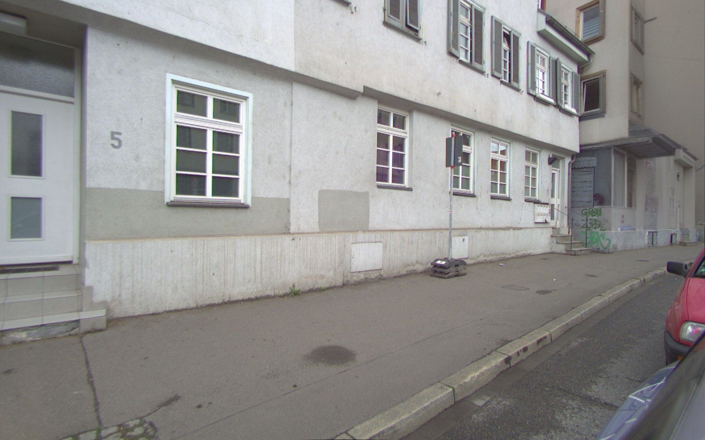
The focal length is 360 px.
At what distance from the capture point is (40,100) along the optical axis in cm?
474

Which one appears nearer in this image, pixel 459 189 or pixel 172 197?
pixel 172 197

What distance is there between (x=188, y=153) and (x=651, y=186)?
57.9ft

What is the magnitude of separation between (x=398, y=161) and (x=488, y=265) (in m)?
3.56

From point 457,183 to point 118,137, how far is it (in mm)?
7278

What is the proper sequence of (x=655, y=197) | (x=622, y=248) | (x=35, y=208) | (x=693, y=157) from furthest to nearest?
(x=693, y=157)
(x=655, y=197)
(x=622, y=248)
(x=35, y=208)

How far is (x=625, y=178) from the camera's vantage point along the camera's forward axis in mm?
13880

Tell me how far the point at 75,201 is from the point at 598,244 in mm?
15722

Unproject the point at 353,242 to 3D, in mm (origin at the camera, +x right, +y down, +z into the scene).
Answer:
(107, 484, 6750)

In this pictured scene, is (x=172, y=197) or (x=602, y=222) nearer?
(x=172, y=197)

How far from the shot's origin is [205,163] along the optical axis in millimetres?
5272

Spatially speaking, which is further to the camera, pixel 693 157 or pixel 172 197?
pixel 693 157

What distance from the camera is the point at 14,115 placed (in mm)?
4631

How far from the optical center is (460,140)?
7795mm

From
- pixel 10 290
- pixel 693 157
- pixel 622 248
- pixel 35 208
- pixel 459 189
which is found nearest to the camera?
pixel 10 290

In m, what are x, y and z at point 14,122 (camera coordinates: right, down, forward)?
(-4.23, -1.15, 4.63)

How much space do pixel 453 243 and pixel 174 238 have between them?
6301mm

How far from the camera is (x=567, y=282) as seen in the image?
732cm

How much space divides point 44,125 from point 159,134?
1.45 meters

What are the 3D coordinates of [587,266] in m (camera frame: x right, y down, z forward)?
(6.33, 1.27, 9.62)

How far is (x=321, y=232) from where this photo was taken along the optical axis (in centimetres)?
635

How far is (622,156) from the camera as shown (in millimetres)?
13322

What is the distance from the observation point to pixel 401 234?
24.9 feet
